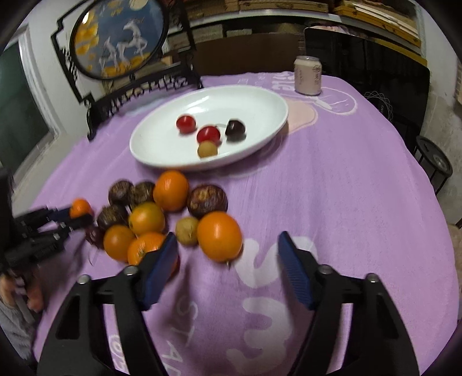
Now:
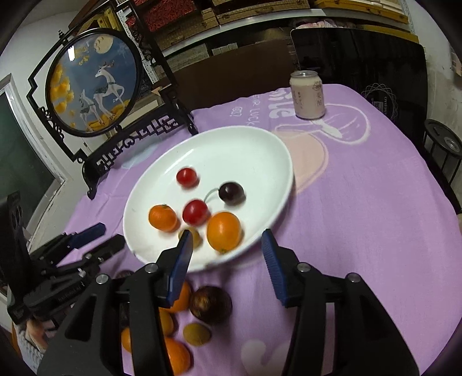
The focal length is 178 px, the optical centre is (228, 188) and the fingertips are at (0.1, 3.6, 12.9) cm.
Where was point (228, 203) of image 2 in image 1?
[230, 139]
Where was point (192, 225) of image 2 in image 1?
[206, 142]
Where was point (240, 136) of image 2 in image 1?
[245, 92]
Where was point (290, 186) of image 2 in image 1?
[283, 122]
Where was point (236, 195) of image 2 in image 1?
[238, 132]
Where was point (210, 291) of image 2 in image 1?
[209, 187]
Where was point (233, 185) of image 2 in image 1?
[238, 123]
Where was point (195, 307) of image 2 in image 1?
[193, 201]
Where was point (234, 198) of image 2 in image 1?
[236, 135]
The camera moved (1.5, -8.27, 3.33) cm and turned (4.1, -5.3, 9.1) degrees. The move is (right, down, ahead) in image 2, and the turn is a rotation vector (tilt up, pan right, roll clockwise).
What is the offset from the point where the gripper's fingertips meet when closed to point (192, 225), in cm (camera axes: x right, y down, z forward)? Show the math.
Match in image 1: (206, 142)
Lens distortion: small
Corrected for the turn = (206, 142) rotated by (-4.1, 5.3, -9.1) degrees = (217, 158)
Parallax in y = 158 − 225 = -67 px
Pixels from centre = 158 − 188 = -30 px
Depth = (focal length × move down − pixels from centre × move ahead) ÷ parallax = (178 × (-8.27) − (-30) × 3.33) ÷ (-67) = (-1472.06 − (-99.9)) ÷ (-67) = -1372.16 ÷ (-67) = 20.5 cm
Right of the camera ≈ -4.3 cm
Down from the camera ≈ 4.3 cm
Offset = (right, down, depth) − fingertips = (-4.3, 4.3, 20.5) − (0.1, 3.6, 12.9) = (-4.4, 0.7, 7.6) cm
Would closing now pinch that exact spot? no
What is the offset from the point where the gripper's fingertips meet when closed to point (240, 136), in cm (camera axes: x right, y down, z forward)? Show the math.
Match in image 1: (245, 92)
Lens distortion: too large to triangulate
Depth ≈ 29.3 cm
Right of the camera ≈ 1.9 cm
Down from the camera ≈ -9.0 cm
Offset = (right, down, depth) − fingertips = (1.9, -9.0, 29.3) − (0.1, 3.6, 12.9) = (1.8, -12.6, 16.4) cm
Would closing now pinch that exact spot? no
